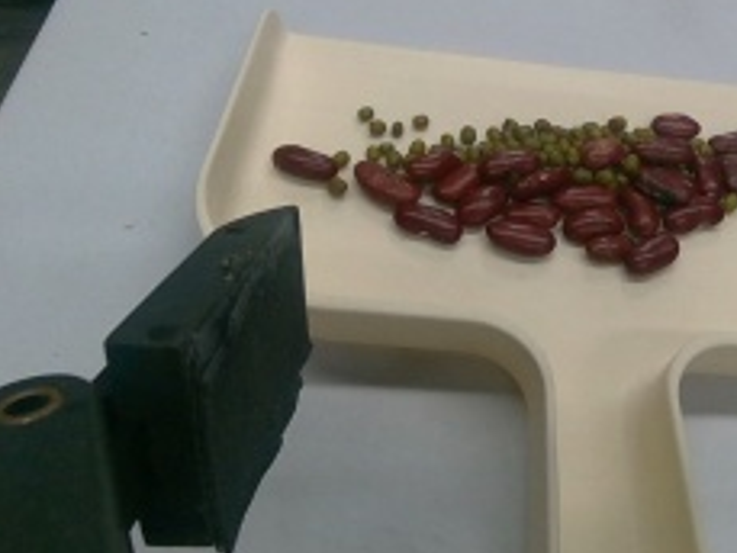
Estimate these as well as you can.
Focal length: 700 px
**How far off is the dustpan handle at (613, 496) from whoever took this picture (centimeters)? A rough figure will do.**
~13 cm

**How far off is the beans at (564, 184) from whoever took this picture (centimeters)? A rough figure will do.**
~18 cm

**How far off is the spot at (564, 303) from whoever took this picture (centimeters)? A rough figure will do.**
~16 cm

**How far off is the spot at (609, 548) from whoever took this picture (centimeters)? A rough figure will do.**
~13 cm

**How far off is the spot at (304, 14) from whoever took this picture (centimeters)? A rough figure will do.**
~23 cm

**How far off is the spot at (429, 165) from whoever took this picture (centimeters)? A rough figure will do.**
~18 cm

